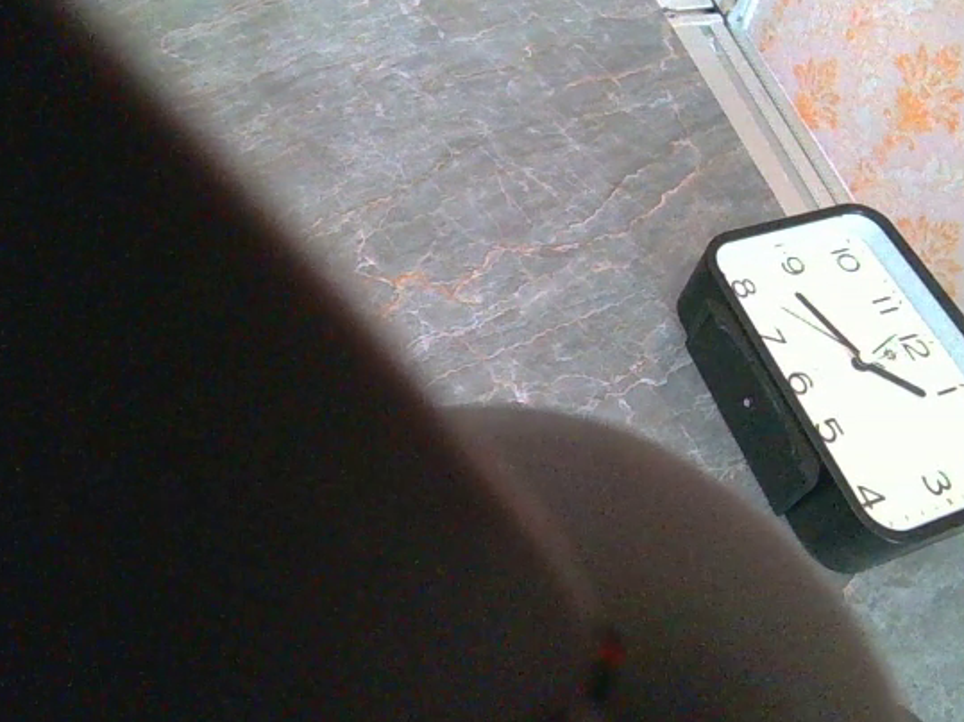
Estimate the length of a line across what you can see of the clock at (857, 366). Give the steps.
Real size ≈ 14.5 cm
Opposite edges: (778, 220), (947, 533)
Size in pixels = sqrt((947 - 778)^2 + (533 - 220)^2) = 356 px
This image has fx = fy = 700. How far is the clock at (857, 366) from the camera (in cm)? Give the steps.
Distance = focal length * real size / size in pixels = 700 * 14.5 / 356 = 28.5 cm
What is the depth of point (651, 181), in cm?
37.8
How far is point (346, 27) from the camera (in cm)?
42.7
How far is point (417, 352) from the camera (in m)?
0.31
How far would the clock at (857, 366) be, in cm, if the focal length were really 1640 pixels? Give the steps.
Distance = focal length * real size / size in pixels = 1640 * 14.5 / 356 = 66.8 cm
